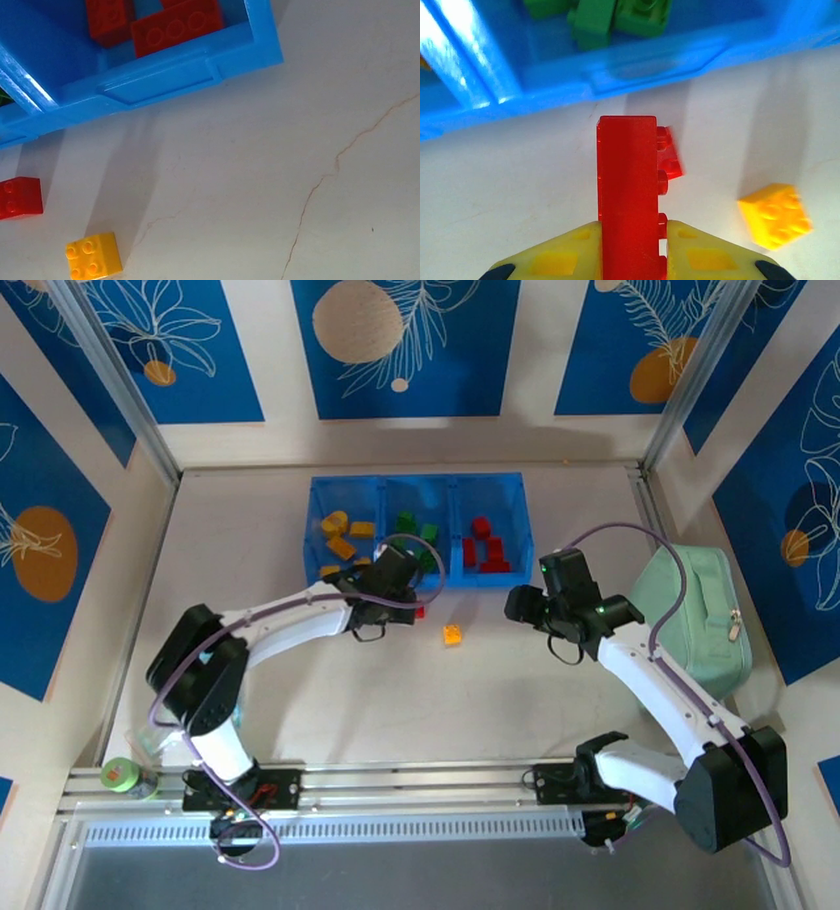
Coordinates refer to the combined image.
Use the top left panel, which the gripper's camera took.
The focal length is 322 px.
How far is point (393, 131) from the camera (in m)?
0.195
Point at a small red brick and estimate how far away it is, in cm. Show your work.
Location: (15, 198)
Endpoints: (14, 177), (18, 217)
Apparent size = √((18 - 14)² + (217 - 177)²) = 40 px
Actual size ≈ 3.2 cm
Depth = focal length · actual size / apparent size = 322 · 3.2 / 40 = 25.8 cm
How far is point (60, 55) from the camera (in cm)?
21.6
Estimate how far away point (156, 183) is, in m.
0.242
